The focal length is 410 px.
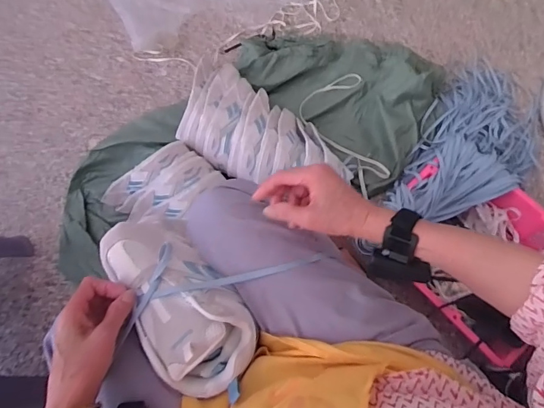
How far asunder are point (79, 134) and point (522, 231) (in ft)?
3.669

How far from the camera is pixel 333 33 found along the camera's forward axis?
3.678 ft

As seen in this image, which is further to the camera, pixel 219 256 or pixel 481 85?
pixel 481 85

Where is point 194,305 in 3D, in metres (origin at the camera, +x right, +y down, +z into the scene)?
(-0.085, 0.112, 0.463)

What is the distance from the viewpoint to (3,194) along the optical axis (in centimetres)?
105.3

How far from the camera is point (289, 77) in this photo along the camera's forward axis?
104.0 centimetres

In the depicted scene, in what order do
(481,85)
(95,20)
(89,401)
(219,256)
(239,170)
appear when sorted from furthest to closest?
1. (95,20)
2. (481,85)
3. (239,170)
4. (219,256)
5. (89,401)

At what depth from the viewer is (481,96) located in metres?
1.005

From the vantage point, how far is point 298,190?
51.6 cm

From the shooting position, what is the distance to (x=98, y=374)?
43.5 centimetres

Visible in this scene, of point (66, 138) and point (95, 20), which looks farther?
point (95, 20)

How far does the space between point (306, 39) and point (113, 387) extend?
3.078 feet

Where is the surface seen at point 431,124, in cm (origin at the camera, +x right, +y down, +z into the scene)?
(40.4, -20.3, 100.1)

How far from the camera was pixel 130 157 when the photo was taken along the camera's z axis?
3.446 ft

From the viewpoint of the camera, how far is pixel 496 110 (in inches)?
38.83

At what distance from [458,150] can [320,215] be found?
0.545 m

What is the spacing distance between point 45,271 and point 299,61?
31.17 inches

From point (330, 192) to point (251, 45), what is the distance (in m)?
0.746

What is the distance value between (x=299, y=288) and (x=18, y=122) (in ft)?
3.369

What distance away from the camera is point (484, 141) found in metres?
0.952

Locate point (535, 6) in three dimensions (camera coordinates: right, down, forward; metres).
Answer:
(0.751, -0.563, 1.092)

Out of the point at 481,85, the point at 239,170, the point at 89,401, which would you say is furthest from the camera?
the point at 481,85
